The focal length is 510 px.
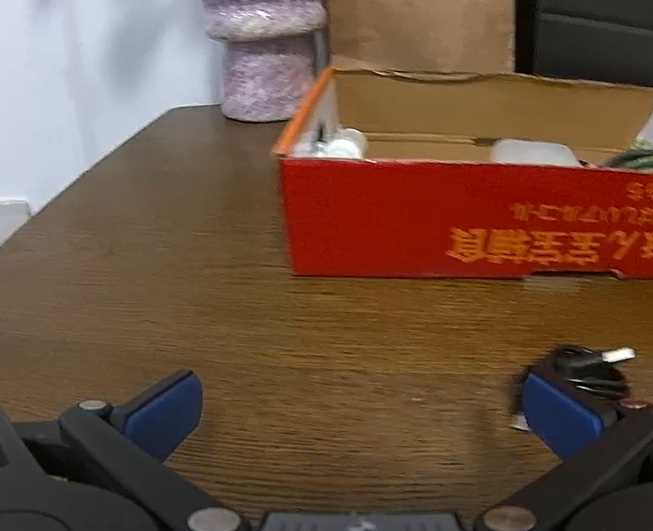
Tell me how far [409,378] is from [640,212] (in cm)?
15.2

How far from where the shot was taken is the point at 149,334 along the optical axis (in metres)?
0.246

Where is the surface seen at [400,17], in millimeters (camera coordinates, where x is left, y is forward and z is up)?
(-76, 487, 263)

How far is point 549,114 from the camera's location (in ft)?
1.382

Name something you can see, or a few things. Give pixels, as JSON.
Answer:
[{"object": "coiled black cable", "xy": [587, 374]}]

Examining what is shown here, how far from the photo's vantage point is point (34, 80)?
660 mm

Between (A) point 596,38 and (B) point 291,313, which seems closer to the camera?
(B) point 291,313

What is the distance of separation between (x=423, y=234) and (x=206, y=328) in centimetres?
12.0

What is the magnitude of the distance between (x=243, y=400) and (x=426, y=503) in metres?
0.088

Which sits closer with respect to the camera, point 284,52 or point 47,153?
point 284,52

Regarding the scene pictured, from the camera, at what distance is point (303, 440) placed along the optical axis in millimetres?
188

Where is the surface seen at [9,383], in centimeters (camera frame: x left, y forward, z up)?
(16.2, 21.5, -6.0)

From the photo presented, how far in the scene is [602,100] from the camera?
405mm

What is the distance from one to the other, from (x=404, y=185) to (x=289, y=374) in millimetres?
104

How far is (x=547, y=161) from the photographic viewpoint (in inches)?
11.98

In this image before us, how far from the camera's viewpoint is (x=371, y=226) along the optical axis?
0.255 m

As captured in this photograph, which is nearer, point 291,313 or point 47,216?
point 291,313

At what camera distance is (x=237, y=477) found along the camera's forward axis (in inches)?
6.83
